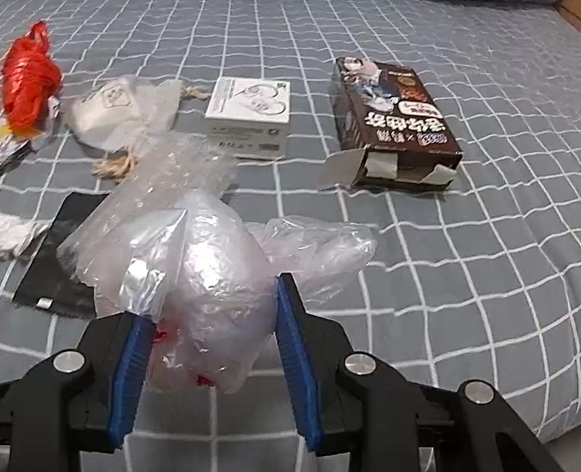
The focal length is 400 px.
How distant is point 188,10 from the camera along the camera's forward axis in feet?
2.020

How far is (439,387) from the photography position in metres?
0.236

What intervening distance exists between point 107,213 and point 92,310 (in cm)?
6.5

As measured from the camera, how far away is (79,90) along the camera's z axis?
396 millimetres

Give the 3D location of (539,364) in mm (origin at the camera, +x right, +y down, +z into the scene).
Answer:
(188, 99, 249)

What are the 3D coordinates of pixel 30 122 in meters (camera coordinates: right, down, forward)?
(-0.240, -0.102, 0.309)

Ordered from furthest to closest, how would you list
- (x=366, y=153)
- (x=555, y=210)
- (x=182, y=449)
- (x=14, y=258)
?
(x=555, y=210)
(x=366, y=153)
(x=14, y=258)
(x=182, y=449)

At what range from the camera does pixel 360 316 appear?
0.252 m

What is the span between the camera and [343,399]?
75 millimetres

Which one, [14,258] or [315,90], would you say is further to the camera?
[315,90]

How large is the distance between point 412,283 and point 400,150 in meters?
0.106

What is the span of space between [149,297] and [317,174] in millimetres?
255

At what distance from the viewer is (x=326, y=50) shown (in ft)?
1.747

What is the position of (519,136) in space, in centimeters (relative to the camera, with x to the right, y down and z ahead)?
(28.8, -11.1, 43.1)

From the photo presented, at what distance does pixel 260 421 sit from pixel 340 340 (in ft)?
0.465

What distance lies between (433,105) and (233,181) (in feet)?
0.685

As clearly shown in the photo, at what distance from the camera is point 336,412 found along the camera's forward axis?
0.236 ft

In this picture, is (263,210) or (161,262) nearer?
(161,262)

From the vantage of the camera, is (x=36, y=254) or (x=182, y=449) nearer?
(x=182, y=449)

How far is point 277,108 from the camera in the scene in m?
0.335

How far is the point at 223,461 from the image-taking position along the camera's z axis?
19.9 cm

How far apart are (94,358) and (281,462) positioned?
0.172 meters

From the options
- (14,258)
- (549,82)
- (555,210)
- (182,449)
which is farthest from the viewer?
(549,82)
